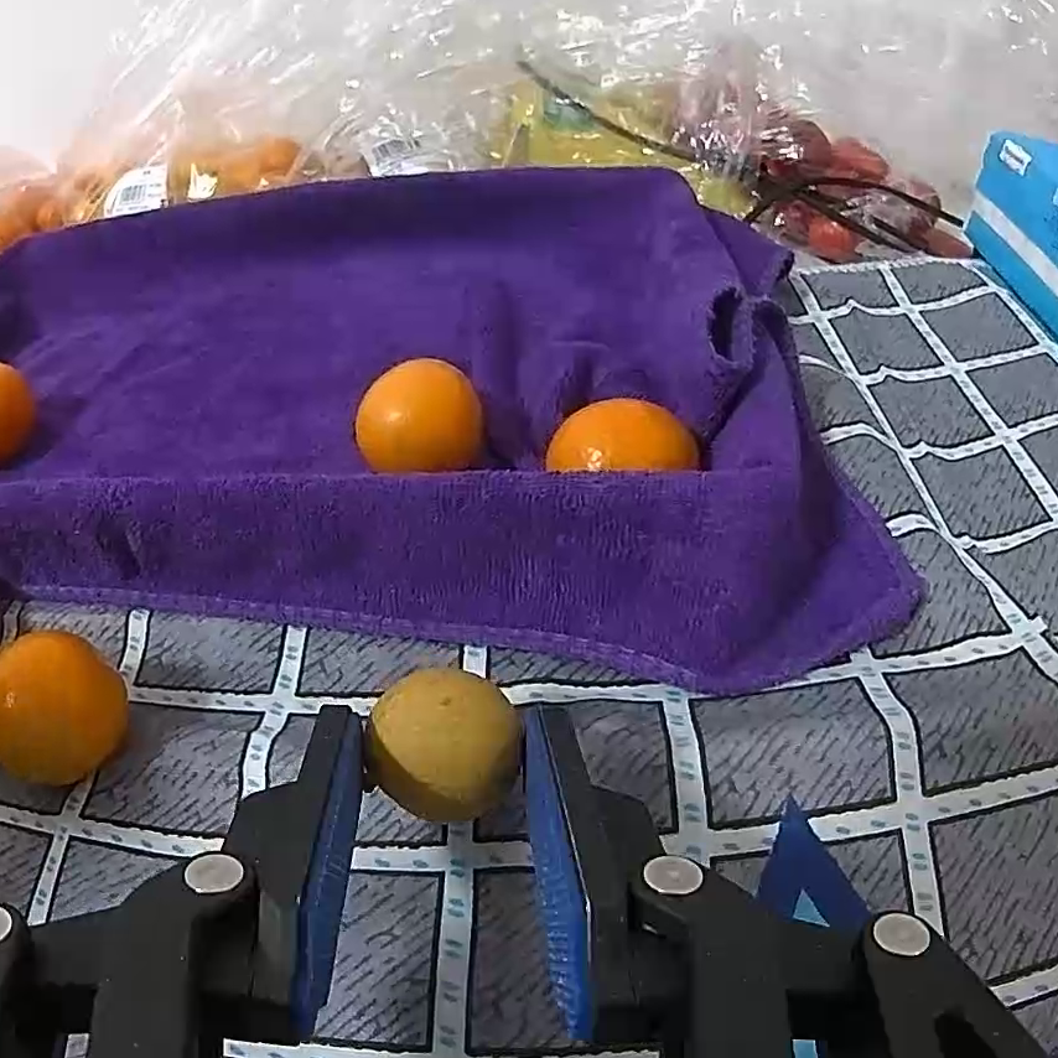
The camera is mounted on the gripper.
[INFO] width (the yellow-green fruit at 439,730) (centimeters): 2.3
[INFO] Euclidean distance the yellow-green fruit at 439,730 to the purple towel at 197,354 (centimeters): 21.1
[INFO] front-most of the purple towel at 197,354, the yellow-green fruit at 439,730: yellow-green fruit
